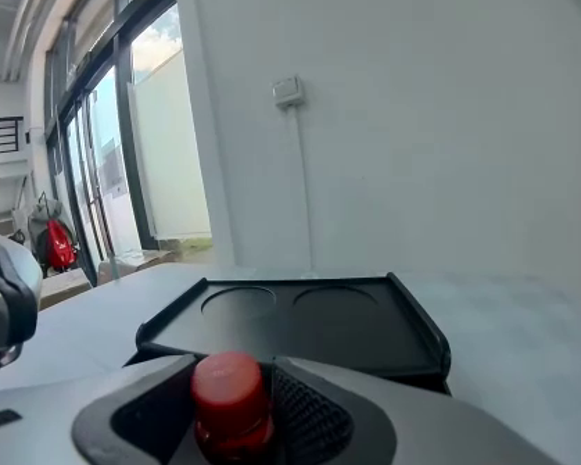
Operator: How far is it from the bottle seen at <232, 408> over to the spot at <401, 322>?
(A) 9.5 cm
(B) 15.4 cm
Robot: B
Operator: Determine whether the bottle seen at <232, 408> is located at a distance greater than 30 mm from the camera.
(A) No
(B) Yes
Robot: B
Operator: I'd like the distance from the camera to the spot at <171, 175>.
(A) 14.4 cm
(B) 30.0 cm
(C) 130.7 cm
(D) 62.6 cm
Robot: C
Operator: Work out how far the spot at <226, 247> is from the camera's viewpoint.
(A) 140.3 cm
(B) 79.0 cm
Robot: B
